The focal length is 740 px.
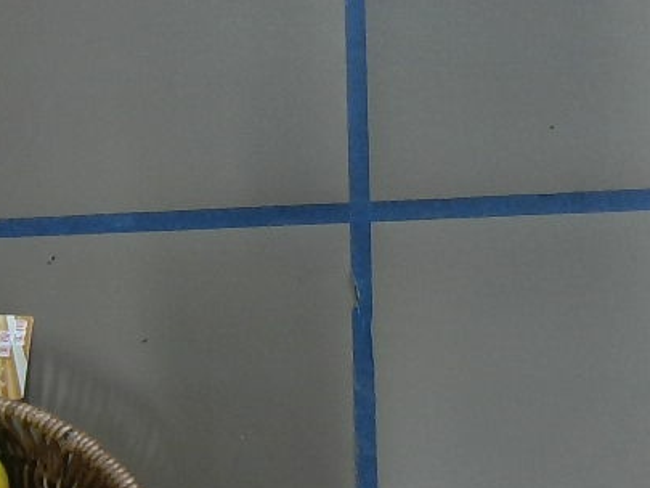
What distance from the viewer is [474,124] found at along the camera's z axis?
0.360 metres

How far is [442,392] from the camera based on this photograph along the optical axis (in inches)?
13.82

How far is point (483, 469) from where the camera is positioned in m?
0.346

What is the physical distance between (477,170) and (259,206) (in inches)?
4.25

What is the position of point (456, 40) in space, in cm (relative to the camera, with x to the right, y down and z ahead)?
(6.4, -9.9, 36.5)

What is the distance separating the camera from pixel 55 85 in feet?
1.280

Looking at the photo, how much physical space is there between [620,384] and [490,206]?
0.101 meters

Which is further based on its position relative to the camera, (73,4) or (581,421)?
(73,4)

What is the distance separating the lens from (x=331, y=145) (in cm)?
36.8

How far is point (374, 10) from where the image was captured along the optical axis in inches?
14.64

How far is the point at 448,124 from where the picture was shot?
1.186ft

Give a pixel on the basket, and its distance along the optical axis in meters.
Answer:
[76, 483], 0.352 meters

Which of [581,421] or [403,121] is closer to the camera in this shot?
[581,421]

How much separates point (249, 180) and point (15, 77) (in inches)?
5.53

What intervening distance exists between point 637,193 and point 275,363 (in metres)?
0.190

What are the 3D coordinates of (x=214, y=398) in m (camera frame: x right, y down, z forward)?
(-0.054, 0.076, 0.364)

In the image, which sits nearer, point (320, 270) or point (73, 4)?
point (320, 270)

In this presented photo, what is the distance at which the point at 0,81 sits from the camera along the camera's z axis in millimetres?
394
